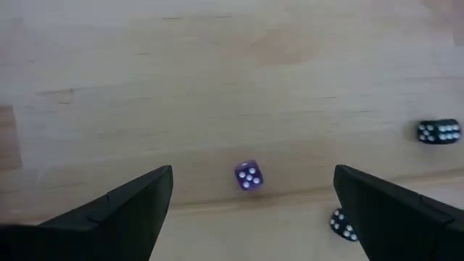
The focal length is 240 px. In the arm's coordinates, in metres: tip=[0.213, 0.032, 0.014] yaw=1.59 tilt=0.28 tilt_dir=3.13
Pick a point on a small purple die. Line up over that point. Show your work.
Small purple die: at (249, 175)
Going straight down, the gripper lands at: (251, 162)
Gap right in the picture ~ -0.002 m
Gap up in the picture ~ -0.006 m
Picture right, in the arm's axes = (cos(yaw), sin(yaw)) = (cos(1.59), sin(1.59)) = (-0.019, 1.000)
Picture up, in the arm's axes = (-sin(yaw), cos(yaw)) = (-1.000, -0.019)
Move = gap right * picture right + gap up * picture up = -0.002 * (-0.019, 1.000) + (-0.006) * (-1.000, -0.019) = (0.006, -0.002) m
New position = tip + move = (0.213, 0.032) + (0.006, -0.002) = (0.219, 0.030) m
Length of the move = sqrt(0.006**2 + (-0.002)**2) = 0.006 m
Lined up before moving (within 0.02 m)? 0.006 < 0.02, so yes
